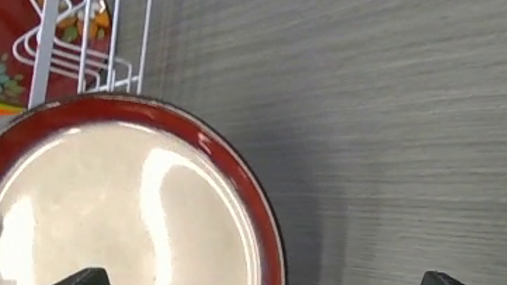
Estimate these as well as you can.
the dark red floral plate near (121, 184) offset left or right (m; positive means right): -0.081
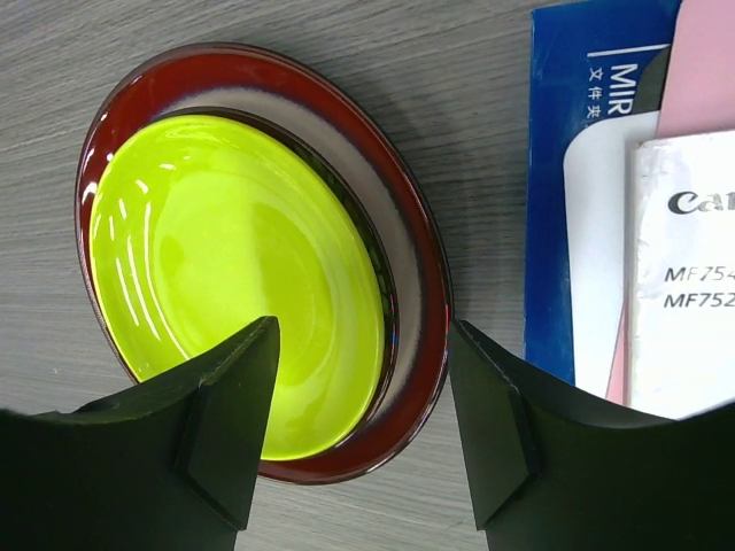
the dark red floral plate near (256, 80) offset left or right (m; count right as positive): -0.039
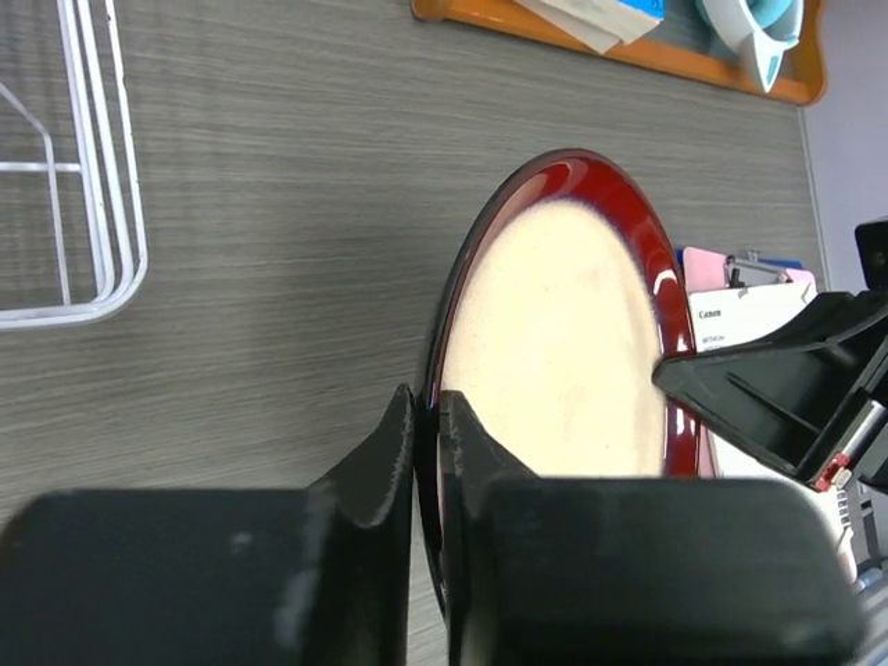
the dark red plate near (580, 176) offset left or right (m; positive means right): 0.056
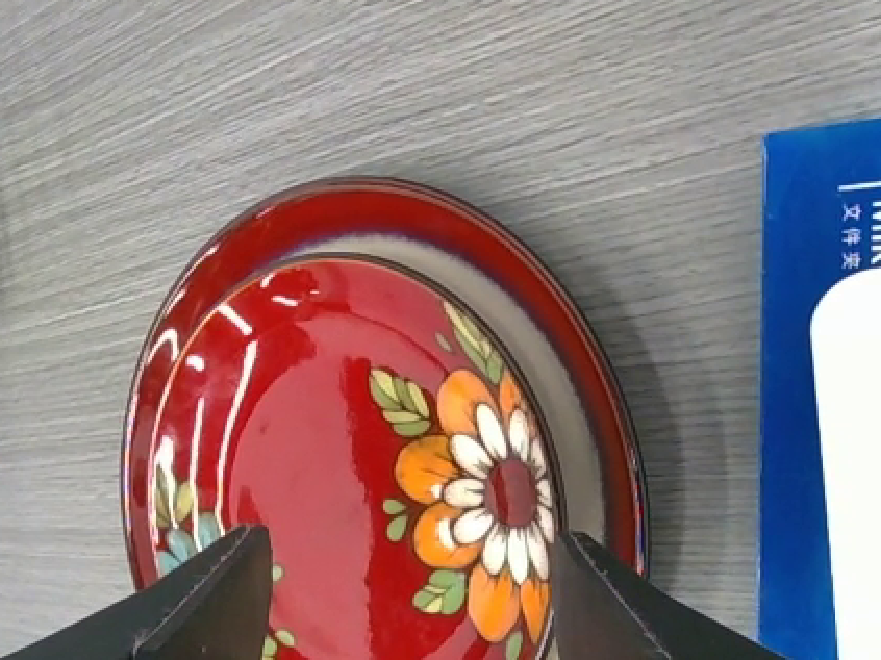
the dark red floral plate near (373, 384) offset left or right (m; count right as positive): -0.012
